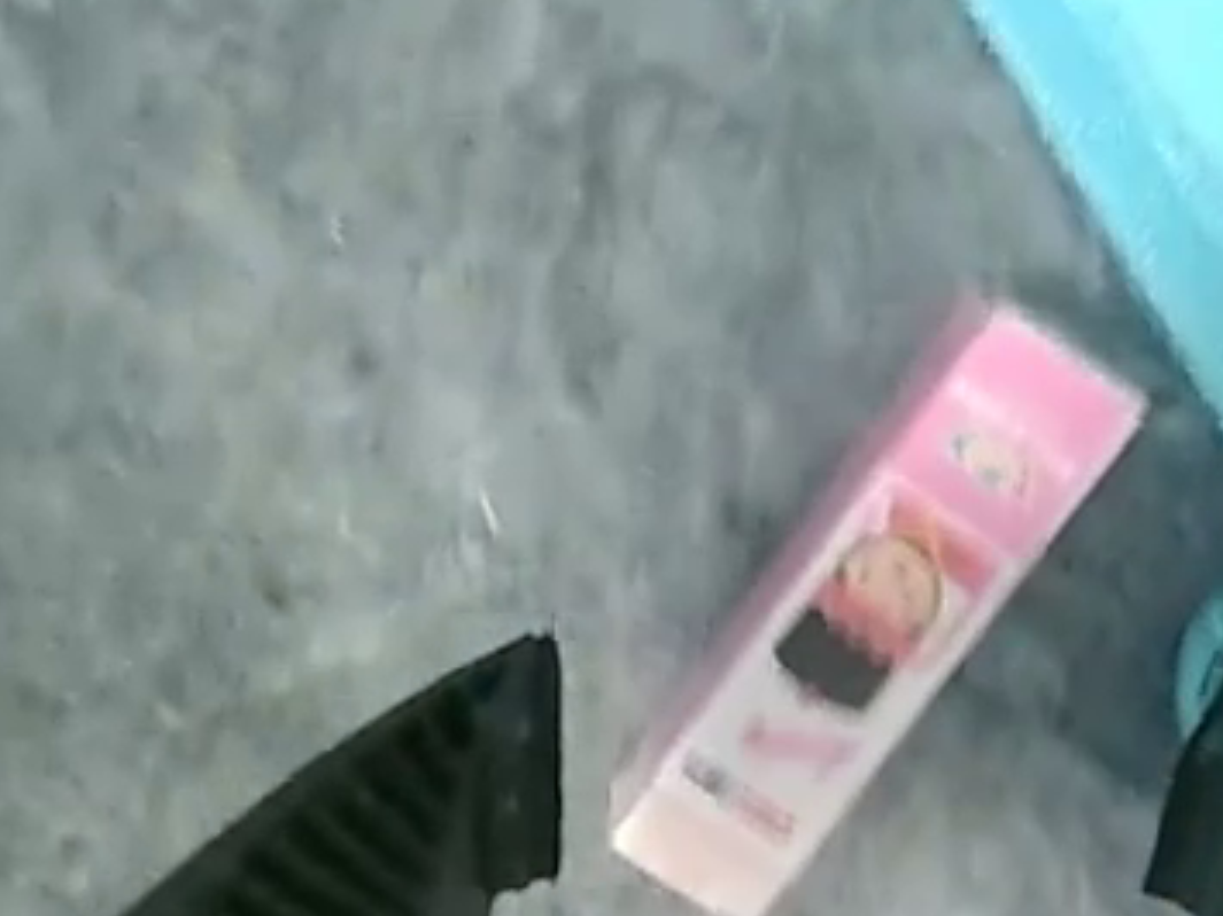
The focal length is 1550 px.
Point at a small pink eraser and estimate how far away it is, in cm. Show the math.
Position in the image: (1000, 432)
Opposite edges: (660, 880), (1066, 345)
Size in pixels = sqrt((1066 - 660)^2 + (880 - 345)^2) = 672 px
Real size ≈ 6.3 cm
Depth = focal length * real size / size in pixels = 1550 * 6.3 / 672 = 14.5 cm
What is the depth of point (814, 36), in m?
0.139
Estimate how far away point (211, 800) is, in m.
0.154
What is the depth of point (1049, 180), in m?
0.141
